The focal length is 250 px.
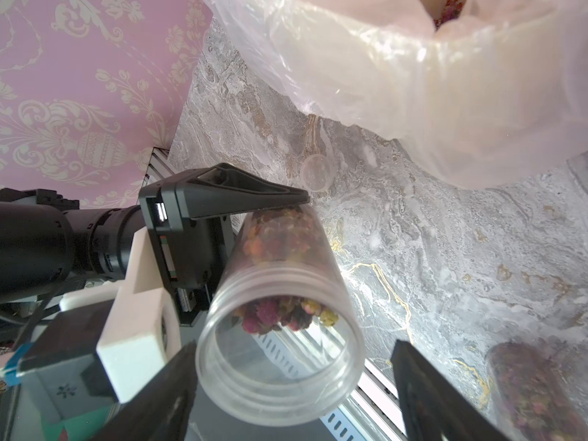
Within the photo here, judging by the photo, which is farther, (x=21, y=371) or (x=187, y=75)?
(x=187, y=75)

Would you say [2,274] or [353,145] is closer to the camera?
[2,274]

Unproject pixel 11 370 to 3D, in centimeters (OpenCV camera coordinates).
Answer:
(-11.1, 5.5, 9.8)

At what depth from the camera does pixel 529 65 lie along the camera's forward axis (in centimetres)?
6.8

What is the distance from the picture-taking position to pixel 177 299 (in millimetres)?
176

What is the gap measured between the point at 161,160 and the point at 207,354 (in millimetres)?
644

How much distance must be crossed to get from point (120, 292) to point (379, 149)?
1.065ft

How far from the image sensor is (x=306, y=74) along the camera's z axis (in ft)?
0.42

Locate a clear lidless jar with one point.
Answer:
[281,298]

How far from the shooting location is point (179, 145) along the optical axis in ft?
1.92

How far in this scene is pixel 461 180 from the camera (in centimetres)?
11.9

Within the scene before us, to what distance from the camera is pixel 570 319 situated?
0.800 ft

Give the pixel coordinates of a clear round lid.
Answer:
(316, 172)

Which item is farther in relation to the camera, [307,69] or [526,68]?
[307,69]

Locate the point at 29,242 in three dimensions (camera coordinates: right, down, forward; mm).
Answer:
(-158, 12, 148)

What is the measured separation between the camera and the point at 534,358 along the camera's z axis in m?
0.24

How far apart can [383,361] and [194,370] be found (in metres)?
0.32

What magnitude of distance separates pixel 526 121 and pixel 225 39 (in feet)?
1.86

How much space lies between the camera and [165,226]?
6.17 inches
